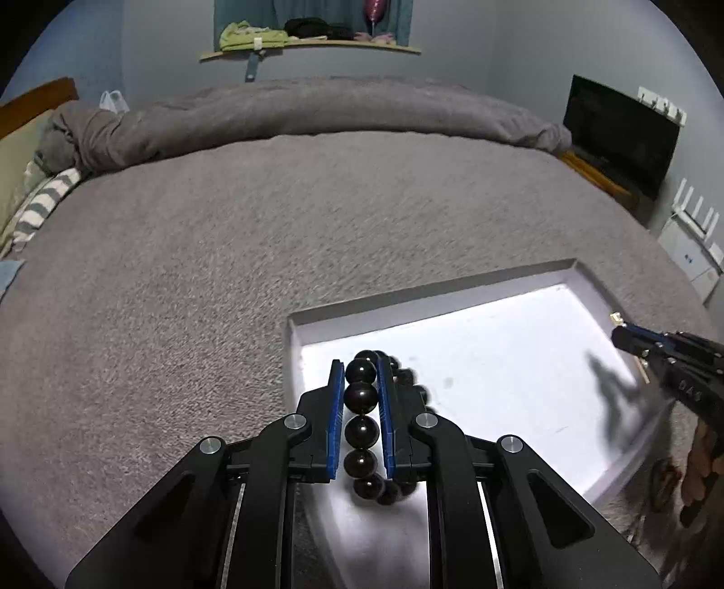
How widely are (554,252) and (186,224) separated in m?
0.47

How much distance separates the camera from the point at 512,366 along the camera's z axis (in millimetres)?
185

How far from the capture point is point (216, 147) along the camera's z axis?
0.51 metres

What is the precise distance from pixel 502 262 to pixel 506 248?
0.03 meters

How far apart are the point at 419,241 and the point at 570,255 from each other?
8.55 inches

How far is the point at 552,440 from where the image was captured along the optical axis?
14.3 cm

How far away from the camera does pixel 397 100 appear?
1.828 ft

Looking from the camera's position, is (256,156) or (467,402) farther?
(256,156)

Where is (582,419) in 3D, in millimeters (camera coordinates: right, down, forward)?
(169, 92, 149)

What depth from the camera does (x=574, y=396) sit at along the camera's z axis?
0.16 m

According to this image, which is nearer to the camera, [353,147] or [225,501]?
[225,501]

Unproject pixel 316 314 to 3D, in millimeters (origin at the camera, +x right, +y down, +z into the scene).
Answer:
(-30, 10, 182)

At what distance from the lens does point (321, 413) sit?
82 millimetres

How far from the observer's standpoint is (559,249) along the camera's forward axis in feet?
0.98

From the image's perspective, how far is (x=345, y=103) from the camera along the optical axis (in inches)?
20.99

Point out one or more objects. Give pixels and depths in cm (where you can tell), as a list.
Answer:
- shallow white tray [452,301]: 21.0 cm
- dark bead bracelet [360,428]
- rolled duvet [294,108]: 51.2 cm
- TV [620,135]

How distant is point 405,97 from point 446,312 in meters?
0.63

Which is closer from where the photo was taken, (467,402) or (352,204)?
(467,402)
